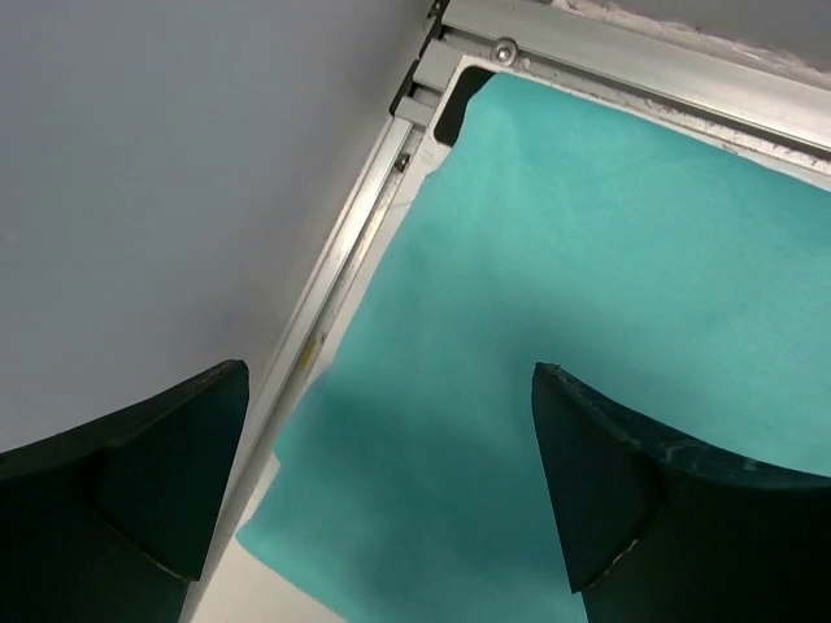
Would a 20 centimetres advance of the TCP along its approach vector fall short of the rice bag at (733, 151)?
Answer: rice bag not found
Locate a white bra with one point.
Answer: not in this picture
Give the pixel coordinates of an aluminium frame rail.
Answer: (623, 59)
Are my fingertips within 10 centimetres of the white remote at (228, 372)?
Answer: white remote not found
